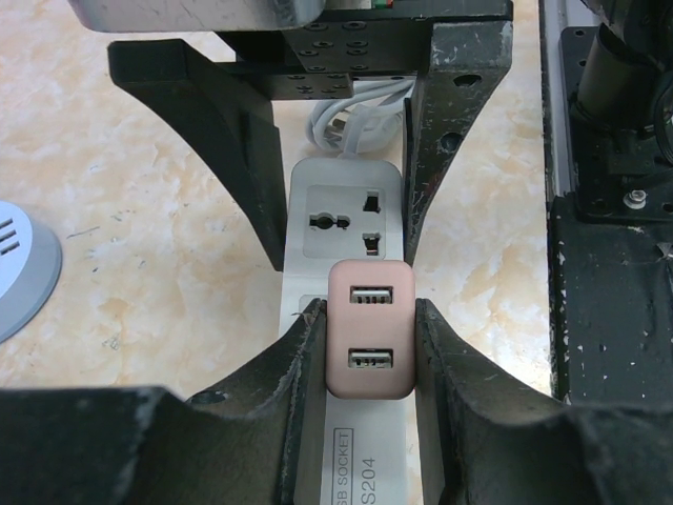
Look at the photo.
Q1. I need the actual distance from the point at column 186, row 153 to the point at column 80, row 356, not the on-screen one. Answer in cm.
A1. About 17.2cm apart.

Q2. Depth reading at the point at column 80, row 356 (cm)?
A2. It's about 29.8cm away.

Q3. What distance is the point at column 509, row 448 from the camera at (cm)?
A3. Roughly 4.7cm from the viewpoint.

